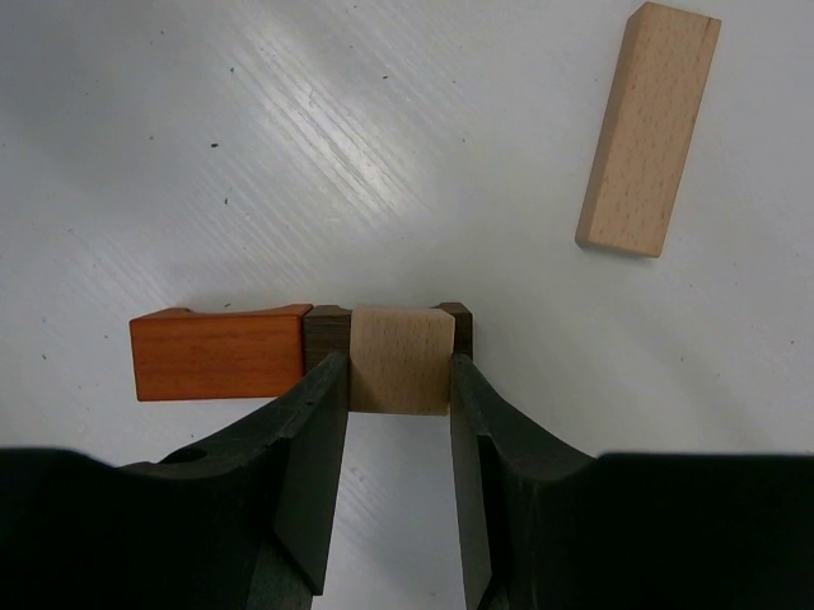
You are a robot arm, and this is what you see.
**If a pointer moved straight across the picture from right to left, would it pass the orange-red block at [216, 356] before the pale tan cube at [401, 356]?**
no

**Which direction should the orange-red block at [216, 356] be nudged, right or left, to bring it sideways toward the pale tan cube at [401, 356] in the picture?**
right

